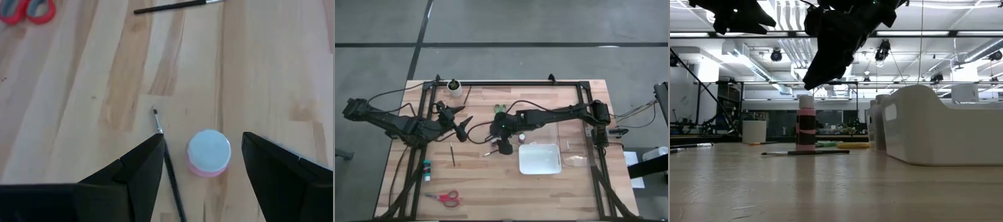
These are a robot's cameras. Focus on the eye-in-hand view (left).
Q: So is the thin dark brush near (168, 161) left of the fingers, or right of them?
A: left
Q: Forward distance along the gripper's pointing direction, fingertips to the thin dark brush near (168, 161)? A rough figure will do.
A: 9 cm
